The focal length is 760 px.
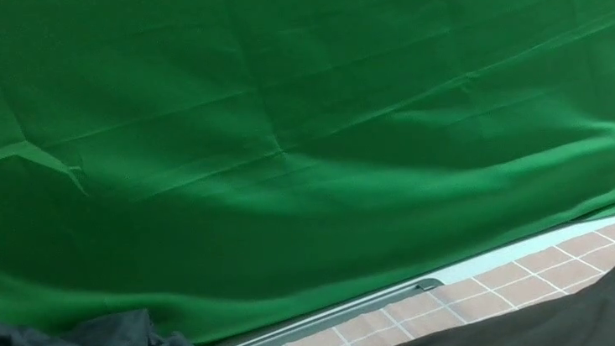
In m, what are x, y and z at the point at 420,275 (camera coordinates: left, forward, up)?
(-0.112, 0.738, -0.102)

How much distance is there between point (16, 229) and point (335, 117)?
274 millimetres

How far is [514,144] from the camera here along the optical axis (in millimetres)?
745

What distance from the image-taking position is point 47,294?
0.636 meters

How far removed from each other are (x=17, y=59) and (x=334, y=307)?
1.107 feet

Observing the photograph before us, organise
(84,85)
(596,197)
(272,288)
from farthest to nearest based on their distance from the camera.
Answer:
(596,197)
(272,288)
(84,85)

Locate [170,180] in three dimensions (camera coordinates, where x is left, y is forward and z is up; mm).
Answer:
(113, 647, -6)

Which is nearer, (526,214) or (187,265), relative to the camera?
(187,265)

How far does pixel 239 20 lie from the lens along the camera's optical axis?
2.093 feet

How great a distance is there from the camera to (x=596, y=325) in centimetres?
53.5

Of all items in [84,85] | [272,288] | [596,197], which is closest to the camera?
[84,85]

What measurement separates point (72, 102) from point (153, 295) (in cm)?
17.3

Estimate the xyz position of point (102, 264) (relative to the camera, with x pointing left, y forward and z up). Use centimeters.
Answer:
(16.7, 64.4, -7.6)

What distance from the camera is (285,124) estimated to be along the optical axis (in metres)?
0.668

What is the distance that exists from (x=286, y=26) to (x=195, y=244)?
20.2 centimetres

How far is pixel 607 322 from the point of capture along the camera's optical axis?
53.7 cm

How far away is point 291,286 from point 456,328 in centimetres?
16.6

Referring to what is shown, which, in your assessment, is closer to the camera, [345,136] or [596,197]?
[345,136]

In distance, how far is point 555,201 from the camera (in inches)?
30.41

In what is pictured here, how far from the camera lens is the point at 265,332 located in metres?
0.693

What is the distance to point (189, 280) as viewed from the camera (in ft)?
2.192

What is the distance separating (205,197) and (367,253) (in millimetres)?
163

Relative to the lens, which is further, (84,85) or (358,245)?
(358,245)
